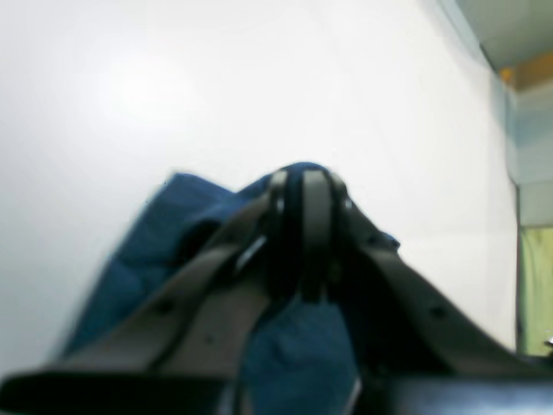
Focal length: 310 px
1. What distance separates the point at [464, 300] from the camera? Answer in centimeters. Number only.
44.2
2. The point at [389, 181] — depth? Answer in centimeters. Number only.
37.0
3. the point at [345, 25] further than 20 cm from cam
Yes
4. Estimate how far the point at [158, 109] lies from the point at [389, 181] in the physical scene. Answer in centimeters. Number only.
26.7
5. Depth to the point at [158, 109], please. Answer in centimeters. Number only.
21.5
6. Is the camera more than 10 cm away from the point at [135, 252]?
Yes
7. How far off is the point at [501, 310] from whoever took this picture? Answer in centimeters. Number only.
51.3
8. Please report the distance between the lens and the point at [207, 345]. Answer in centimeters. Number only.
6.6
